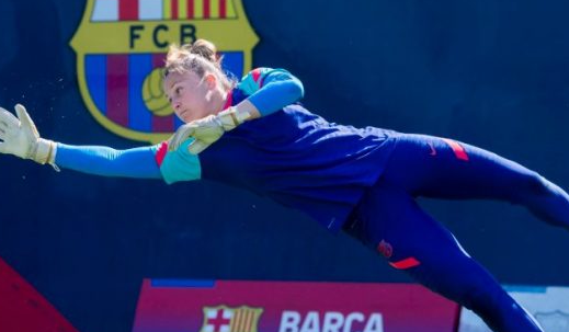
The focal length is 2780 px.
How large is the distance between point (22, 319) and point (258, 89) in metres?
8.80

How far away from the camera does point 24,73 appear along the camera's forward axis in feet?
61.5

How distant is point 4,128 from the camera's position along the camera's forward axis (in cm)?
1055

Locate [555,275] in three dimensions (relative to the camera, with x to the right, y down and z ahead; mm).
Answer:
(1706, 691, 17470)

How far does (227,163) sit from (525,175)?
114 centimetres

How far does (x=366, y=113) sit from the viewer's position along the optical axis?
1784cm

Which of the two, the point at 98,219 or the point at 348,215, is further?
the point at 98,219

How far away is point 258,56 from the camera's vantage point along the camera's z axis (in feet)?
59.2

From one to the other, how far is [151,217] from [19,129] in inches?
316

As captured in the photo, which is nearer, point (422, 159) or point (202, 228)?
point (422, 159)

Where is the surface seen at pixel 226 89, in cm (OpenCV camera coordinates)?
(-22, -30, 1074)

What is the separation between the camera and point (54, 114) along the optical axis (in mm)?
18637

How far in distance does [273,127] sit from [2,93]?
28.4 ft

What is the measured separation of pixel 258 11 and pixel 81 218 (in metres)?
1.94

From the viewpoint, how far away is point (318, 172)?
10296mm

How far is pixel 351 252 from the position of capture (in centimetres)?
1806

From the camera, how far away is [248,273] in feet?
60.0

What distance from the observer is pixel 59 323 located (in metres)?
18.8

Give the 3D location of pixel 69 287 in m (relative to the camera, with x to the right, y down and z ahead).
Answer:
(-1.45, 0.82, 18.75)

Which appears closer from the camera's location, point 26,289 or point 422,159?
point 422,159

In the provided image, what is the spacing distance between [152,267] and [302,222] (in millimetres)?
1118
